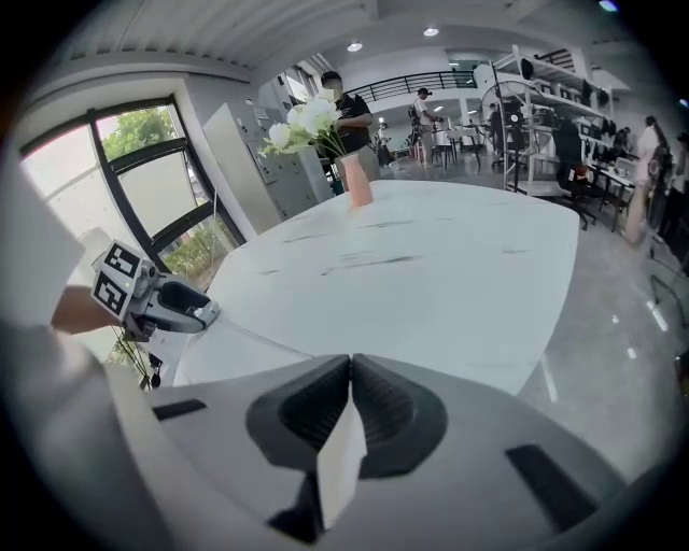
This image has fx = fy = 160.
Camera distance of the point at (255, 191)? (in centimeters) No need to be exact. about 135 centimetres
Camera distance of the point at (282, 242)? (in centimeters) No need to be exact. about 40 centimetres
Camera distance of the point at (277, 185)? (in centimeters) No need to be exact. about 144 centimetres
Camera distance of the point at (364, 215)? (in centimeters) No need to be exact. about 36 centimetres
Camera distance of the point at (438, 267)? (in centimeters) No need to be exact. about 17 centimetres
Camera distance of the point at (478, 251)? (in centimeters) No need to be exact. about 16 centimetres
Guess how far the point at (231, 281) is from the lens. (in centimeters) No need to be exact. about 33 centimetres
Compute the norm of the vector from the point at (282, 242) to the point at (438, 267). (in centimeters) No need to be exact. about 37 centimetres
